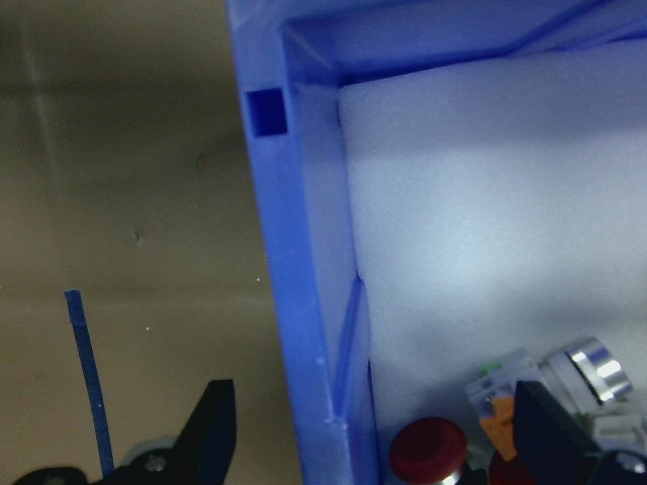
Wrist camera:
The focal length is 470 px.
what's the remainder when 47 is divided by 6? 5
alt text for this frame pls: A blue bin with a pale lining and a few small parts in one corner, seen from between dark gripper fingers.
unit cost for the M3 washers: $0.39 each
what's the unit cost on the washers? $0.39 each
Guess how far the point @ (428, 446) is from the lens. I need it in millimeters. Somewhere near 221 millimeters.
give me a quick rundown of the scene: A blue plastic bin sits on a brownish surface, with a pale padded lining inside it. A few small parts, some red, orange and metallic, are gathered near the bottom right. Dark gripper fingers show along the bottom edge, and there's a strip of blue tape on the surface at left.
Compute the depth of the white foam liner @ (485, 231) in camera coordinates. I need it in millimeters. About 218 millimeters.
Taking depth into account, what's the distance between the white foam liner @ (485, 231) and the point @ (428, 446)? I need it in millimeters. That's roughly 105 millimeters.
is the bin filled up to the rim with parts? No, most of what's visible is empty
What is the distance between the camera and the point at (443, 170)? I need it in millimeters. The camera is 212 millimeters from the point at (443, 170).
